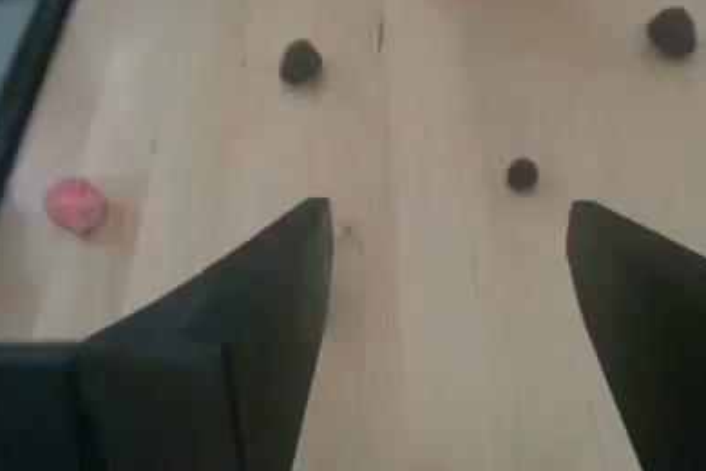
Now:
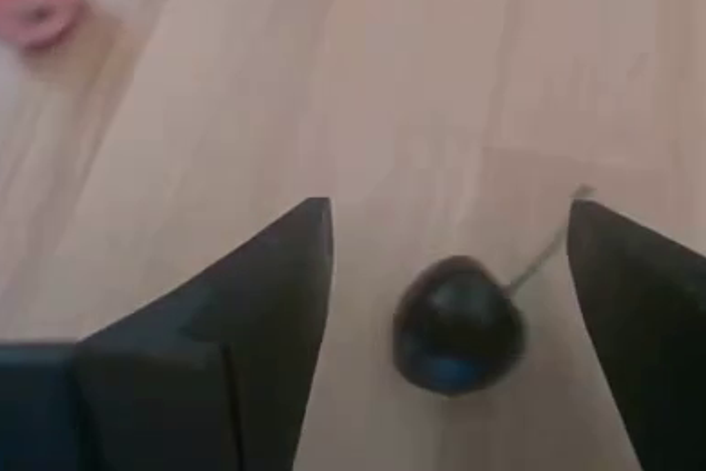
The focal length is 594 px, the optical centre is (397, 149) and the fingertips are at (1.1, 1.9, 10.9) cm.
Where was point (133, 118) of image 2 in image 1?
[142, 250]
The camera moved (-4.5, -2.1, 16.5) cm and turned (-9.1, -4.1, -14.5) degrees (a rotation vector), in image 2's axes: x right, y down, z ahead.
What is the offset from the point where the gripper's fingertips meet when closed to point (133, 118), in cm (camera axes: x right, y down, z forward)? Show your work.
Same point in image 1: (142, 250)
Lens distortion: small
With the camera's turn undone = (142, 250) rotated by (9.1, 4.1, 14.5) degrees = (187, 95)
Disparity in x = 187 - 133 = 54 px
Pixels from centre = 187 - 397 = -210 px
Depth = (focal length × move right - pixels from centre × move ahead) / disparity = (594 × (-4.5) - (-210) × 16.5) / 54 = (-2673 - (-3465)) / 54 = 792 / 54 = 14.7 cm
Right of the camera = (x - centre x) × depth / focal length = (133 - 397) × 14.7 / 594 = -6.5 cm
Down from the camera = (y - centre y) × depth / focal length = (118 - 149) × 14.7 / 594 = -0.8 cm
From the fingertips = (right, down, depth) - fingertips = (-6.5, -0.8, 14.7) - (1.1, 1.9, 10.9) = (-7.6, -2.7, 3.8) cm
If I closed now, would that point be between the fingertips? no
